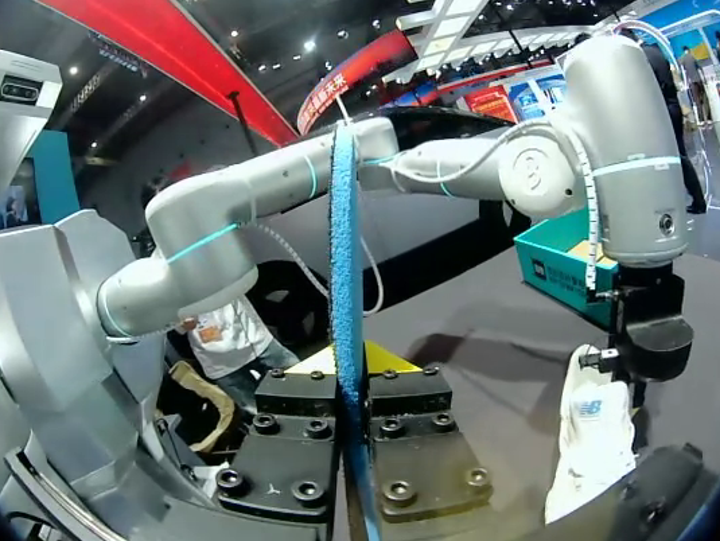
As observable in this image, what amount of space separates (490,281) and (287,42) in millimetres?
5787

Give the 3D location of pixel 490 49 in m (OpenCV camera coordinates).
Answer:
(3.342, -5.375, 4.950)

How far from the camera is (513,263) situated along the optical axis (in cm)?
88.8

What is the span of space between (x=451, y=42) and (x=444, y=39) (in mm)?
171

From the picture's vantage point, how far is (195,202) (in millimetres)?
328

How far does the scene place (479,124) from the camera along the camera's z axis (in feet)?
8.040

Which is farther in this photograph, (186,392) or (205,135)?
(205,135)

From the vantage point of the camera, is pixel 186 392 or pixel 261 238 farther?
pixel 261 238

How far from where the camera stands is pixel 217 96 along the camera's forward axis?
14.365ft

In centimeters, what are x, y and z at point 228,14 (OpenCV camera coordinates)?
(-217.8, -413.1, 285.9)

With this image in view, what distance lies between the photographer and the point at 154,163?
15.415 feet

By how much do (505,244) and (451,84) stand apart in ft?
15.330

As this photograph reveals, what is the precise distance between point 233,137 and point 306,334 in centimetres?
441.7

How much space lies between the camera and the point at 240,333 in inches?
46.19

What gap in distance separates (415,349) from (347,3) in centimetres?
578.9

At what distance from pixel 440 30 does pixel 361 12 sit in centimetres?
197.2

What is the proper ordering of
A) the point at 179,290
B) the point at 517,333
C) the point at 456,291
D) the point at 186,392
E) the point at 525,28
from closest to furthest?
the point at 179,290 → the point at 517,333 → the point at 456,291 → the point at 186,392 → the point at 525,28

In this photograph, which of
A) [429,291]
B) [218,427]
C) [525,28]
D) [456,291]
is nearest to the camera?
[456,291]

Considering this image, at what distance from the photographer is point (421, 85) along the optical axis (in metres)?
5.187

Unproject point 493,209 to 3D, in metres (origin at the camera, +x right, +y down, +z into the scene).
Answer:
(1.382, -0.605, 2.677)

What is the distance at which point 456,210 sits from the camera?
2682 mm

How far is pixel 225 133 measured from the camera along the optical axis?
4.880 metres

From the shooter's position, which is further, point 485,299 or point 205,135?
point 205,135
